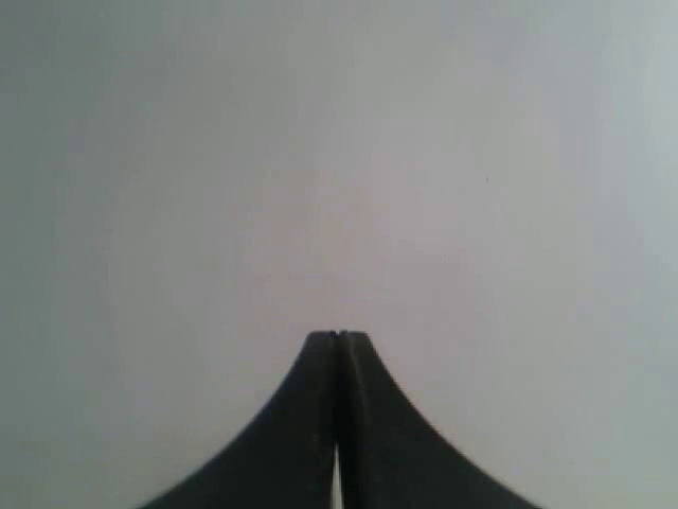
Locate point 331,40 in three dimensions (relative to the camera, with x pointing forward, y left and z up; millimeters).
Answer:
(351, 4, 127)

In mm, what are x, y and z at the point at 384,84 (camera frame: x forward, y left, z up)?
(351, -32, 98)

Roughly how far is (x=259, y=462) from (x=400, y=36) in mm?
333

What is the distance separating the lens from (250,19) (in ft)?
1.139

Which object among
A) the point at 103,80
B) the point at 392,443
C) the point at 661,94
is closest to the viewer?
the point at 392,443

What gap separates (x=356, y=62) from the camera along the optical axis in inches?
13.82

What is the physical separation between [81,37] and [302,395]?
0.331m

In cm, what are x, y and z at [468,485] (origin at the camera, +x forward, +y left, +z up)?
(6.4, -1.6, -3.1)

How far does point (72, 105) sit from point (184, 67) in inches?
2.92

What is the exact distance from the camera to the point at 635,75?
1.192ft

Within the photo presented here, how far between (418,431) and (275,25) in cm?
32.1

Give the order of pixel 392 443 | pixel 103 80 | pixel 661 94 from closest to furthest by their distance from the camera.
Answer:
pixel 392 443
pixel 103 80
pixel 661 94

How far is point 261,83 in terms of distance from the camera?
34.4cm

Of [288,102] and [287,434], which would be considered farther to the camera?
[288,102]

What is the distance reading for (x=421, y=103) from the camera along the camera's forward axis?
352 mm

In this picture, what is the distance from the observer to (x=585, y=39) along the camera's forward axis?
1.192ft

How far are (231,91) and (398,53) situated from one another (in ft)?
0.377

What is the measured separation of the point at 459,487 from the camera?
6.3 cm

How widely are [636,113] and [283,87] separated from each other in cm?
24.2

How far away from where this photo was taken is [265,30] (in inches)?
13.69

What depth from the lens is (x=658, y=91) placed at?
0.365 metres

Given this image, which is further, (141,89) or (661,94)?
(661,94)
